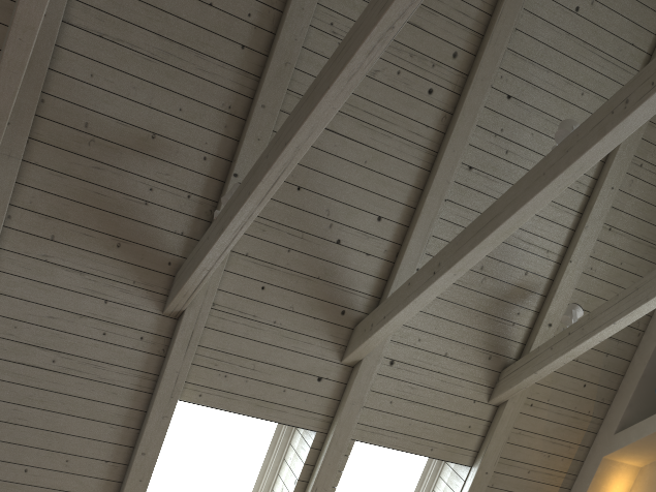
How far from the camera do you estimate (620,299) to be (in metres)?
2.73

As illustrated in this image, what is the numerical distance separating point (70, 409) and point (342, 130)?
115 centimetres

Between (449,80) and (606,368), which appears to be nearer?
(449,80)

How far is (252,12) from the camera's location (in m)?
2.62

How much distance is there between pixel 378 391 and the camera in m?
3.02

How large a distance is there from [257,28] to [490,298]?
115 centimetres

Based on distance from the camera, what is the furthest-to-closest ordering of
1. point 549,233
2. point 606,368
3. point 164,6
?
point 606,368 > point 549,233 > point 164,6

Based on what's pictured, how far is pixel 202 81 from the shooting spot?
2.62 meters

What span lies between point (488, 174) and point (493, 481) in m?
1.14

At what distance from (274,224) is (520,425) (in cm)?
121

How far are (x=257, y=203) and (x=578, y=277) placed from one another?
1.34 metres

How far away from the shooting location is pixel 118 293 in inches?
105

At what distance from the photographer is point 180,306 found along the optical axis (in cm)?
269

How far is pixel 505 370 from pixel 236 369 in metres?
0.96

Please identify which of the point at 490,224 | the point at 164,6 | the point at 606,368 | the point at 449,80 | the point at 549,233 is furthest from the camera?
the point at 606,368

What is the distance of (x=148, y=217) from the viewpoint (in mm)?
2652

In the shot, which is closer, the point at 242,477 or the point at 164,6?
the point at 164,6

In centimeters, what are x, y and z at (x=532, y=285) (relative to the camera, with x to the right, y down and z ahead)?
(71, 13, 312)

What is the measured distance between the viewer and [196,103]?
263cm

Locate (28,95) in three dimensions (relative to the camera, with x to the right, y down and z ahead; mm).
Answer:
(-755, -371, 2450)

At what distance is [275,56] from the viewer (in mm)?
2627

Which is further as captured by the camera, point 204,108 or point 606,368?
point 606,368

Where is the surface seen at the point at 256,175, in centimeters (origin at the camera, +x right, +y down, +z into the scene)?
(-17, -17, 227)
